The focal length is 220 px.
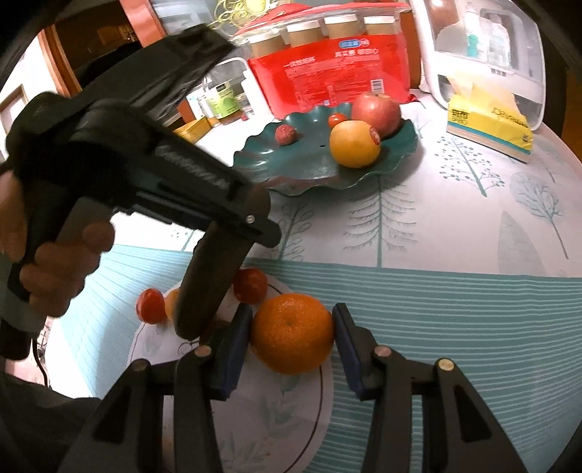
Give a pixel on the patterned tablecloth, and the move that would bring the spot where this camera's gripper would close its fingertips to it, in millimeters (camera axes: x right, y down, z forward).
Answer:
(455, 226), offset (136, -57, 19)

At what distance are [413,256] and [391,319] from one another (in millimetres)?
52

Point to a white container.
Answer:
(484, 47)

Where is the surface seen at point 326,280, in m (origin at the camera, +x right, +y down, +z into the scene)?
(0.025, 0.022, 0.160)

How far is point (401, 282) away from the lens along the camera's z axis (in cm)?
14.0

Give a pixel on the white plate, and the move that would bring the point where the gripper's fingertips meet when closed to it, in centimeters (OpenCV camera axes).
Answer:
(262, 418), offset (-2.0, 7.2, -1.7)

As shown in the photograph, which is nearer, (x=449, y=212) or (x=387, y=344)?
(x=387, y=344)

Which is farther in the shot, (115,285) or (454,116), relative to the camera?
(115,285)

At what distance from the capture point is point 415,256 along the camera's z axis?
14.7 cm

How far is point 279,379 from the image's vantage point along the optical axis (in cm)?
12.6

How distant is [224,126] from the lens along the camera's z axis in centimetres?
52.6

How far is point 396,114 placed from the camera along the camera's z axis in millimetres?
206

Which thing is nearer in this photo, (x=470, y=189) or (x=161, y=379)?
(x=161, y=379)

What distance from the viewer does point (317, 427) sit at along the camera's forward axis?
10.1cm

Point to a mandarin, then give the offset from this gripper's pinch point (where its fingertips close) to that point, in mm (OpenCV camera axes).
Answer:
(291, 335), offset (-1, 3, -30)

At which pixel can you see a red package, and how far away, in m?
(327, 69), 0.282 m

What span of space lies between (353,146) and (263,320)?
0.177 meters

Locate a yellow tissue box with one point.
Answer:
(489, 127)

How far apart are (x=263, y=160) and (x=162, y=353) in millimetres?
268

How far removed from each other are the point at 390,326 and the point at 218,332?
102mm

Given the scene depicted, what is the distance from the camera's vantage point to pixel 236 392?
127 millimetres

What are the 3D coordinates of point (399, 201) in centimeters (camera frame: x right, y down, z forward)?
(9.8, -4.5, 18.3)

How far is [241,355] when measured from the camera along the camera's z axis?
3.49 inches
